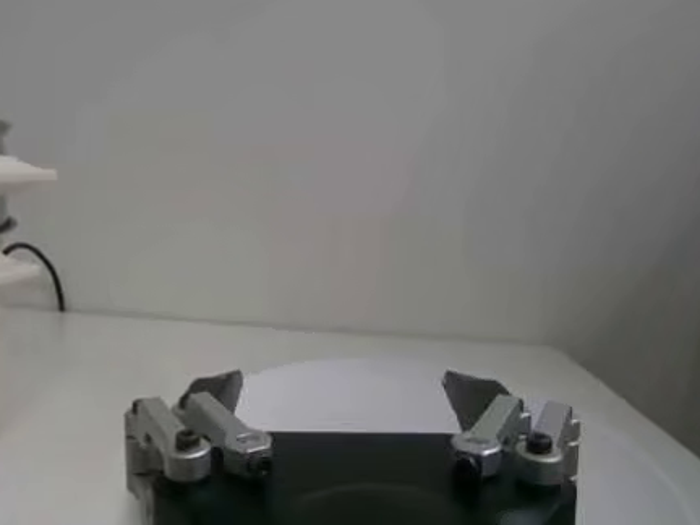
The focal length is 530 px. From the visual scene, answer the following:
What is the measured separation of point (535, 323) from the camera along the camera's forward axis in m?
0.692

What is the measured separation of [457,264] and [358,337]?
154mm

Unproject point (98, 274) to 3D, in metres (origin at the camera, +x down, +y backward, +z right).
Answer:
(0.015, -0.650, -0.318)

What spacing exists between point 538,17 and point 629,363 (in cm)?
44.9

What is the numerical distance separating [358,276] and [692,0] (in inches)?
19.70

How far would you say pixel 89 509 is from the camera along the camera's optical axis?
0.994ft

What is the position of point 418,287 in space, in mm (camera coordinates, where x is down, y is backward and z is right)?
(31, -675, 86)

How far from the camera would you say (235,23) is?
1.993 ft

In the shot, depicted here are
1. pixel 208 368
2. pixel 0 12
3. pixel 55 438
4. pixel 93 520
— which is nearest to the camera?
pixel 93 520

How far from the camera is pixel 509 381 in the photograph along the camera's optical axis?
0.569m

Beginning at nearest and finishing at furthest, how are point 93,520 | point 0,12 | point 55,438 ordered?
point 93,520
point 55,438
point 0,12

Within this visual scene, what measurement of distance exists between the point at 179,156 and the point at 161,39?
136 millimetres

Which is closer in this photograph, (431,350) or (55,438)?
(55,438)

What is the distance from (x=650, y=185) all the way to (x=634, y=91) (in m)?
0.115

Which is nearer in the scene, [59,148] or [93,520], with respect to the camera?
[93,520]

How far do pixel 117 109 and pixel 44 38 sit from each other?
0.117 meters

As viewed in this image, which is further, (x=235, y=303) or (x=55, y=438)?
(x=235, y=303)

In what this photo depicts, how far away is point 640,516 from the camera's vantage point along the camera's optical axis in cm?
32.2

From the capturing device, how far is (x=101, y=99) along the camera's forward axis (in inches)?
24.31

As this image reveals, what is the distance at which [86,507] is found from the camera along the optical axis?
0.304 m

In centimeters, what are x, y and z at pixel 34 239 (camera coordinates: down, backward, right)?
(-2.9, -63.8, -39.4)

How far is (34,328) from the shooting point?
0.584 meters

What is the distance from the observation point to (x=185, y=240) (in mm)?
649
